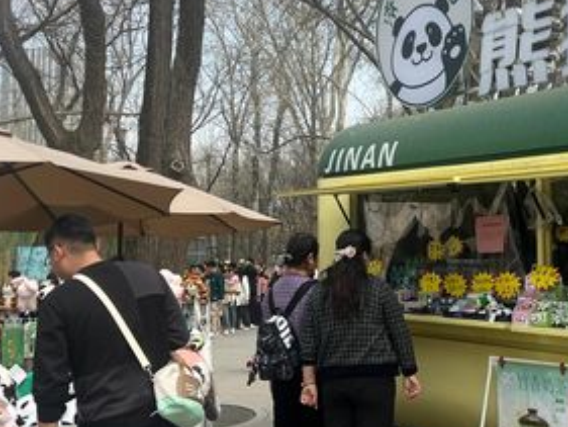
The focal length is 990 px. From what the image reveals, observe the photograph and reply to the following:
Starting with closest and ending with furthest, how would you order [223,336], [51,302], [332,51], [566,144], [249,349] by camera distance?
1. [51,302]
2. [566,144]
3. [249,349]
4. [223,336]
5. [332,51]

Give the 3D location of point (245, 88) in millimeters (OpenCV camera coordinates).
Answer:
(-1188, -3966, 31511)

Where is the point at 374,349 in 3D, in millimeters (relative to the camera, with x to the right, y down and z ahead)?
(517, 768, 5599)

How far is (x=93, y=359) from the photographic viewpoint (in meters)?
4.07

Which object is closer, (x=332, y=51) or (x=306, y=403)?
(x=306, y=403)

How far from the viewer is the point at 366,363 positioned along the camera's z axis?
5.59m

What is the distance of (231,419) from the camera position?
10393 millimetres

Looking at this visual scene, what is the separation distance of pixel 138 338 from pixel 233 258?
3223 cm

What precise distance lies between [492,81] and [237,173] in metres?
29.7

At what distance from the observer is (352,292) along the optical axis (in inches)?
223

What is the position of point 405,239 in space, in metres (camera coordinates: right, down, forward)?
(0.95, 0.21, 7.66)

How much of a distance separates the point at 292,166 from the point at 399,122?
28.9 m

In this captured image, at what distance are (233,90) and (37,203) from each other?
78.9 ft

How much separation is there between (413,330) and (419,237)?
94 cm

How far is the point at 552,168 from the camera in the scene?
17.8 feet

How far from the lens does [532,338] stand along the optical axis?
19.0ft

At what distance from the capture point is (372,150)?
7.53m

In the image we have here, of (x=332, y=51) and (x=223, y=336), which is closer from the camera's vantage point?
(x=223, y=336)

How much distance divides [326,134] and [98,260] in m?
25.8

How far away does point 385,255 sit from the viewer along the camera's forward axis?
25.5ft

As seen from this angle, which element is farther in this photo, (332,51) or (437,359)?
(332,51)

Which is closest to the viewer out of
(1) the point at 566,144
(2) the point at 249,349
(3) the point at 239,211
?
(1) the point at 566,144

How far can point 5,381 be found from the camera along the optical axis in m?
5.34
